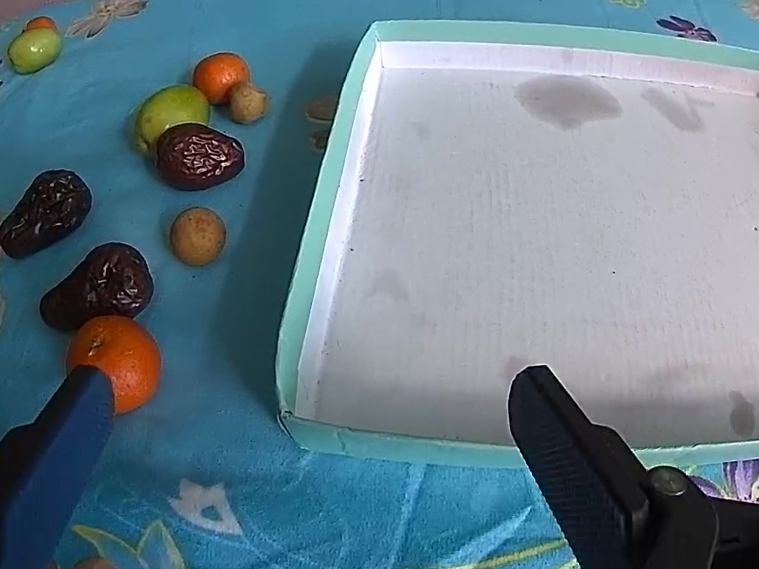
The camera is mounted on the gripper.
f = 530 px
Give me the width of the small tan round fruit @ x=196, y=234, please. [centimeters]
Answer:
2.5 cm
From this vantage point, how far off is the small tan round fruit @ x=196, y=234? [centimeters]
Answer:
22.8 cm
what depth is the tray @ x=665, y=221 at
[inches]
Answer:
7.9 in
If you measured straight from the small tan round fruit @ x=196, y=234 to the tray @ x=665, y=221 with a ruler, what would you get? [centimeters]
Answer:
21.1 cm
